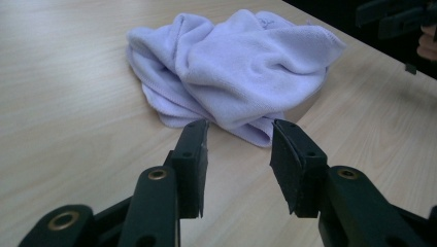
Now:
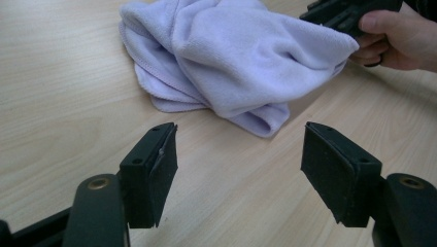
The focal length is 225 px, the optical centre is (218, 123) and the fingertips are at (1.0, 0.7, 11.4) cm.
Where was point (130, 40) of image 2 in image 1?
[137, 63]
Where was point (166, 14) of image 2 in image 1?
[170, 40]
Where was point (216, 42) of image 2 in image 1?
[212, 67]
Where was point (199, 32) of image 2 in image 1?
[196, 63]
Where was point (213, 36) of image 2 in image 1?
[208, 64]
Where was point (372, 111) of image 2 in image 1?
[364, 119]
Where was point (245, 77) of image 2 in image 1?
[243, 92]
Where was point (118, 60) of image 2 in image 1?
[125, 80]
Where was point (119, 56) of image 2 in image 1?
[126, 76]
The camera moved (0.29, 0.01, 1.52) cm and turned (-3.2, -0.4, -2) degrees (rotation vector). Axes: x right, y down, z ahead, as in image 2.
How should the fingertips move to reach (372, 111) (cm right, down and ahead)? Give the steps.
Match in image 1: (364, 119)
Lens distortion: small
With the camera's turn undone = (364, 119) rotated by (3.2, 0.4, 2) degrees = (367, 112)
Disparity in x = 367 - 372 = -5 px, too small to triangulate
Depth ~ 28.0 cm
Right of the camera ~ 19.4 cm
Down from the camera ~ -1.5 cm
Offset = (right, down, depth) - fingertips = (19.4, -1.5, 28.0) - (1.0, 0.7, 11.4) = (18.4, -2.2, 16.6) cm
Between the fingers? no
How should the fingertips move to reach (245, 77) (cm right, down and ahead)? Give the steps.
Match in image 1: (243, 92)
Lens distortion: small
With the camera's turn undone = (243, 92) rotated by (3.2, 0.4, 2) degrees = (246, 80)
Disparity in y = 80 - 77 = 3 px, too small to triangulate
Depth ~ 17.0 cm
Right of the camera = (x - centre x) * depth / focal length = (245 - 218) * 17.0 / 225 = 2.0 cm
Down from the camera = (y - centre y) * depth / focal length = (77 - 123) * 17.0 / 225 = -3.5 cm
Offset = (right, down, depth) - fingertips = (2.0, -3.5, 17.0) - (1.0, 0.7, 11.4) = (1.0, -4.2, 5.6) cm
Between the fingers? no
